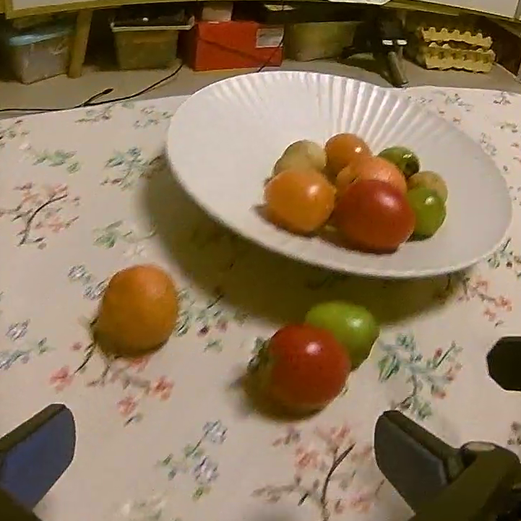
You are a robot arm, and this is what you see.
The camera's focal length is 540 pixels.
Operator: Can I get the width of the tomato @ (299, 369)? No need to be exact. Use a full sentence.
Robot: The span of the tomato @ (299, 369) from edge to edge is 4 cm.
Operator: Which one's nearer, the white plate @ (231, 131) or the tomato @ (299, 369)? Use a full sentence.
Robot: Of the white plate @ (231, 131) and the tomato @ (299, 369), the lower depth value goes to the tomato.
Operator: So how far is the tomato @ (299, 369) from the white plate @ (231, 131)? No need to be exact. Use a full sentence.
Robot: Measured in 3D, the distance from the tomato @ (299, 369) to the white plate @ (231, 131) is 18 cm.
